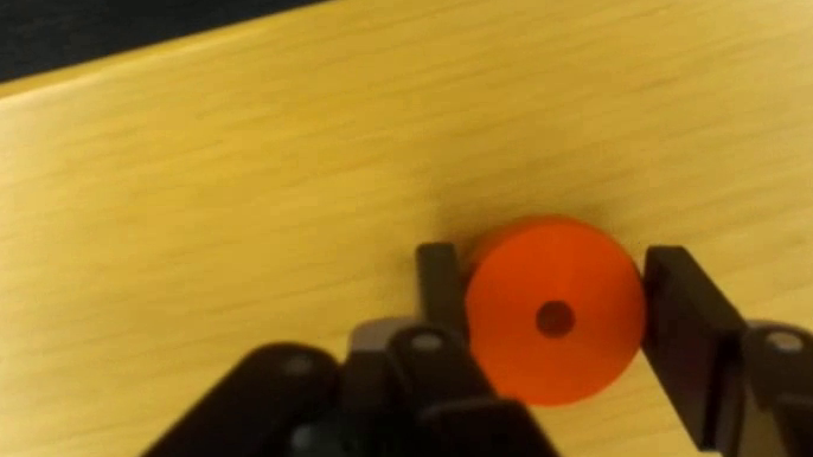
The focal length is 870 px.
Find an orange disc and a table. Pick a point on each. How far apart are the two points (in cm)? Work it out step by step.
Orange disc: at (556, 291), depth ≈ 16.2 cm
Table: at (109, 248), depth ≈ 17.8 cm
Offset across the image ≈ 8.9 cm
Depth offset = 17.8 - 16.2 = 1.6 cm
Distance = sqrt(offset across the image^2 + depth offset^2) = sqrt(8.9^2 + 1.6^2) = 9.0 cm
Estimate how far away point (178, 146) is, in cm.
17.6
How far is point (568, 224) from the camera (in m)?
0.160
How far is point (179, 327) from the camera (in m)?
0.181
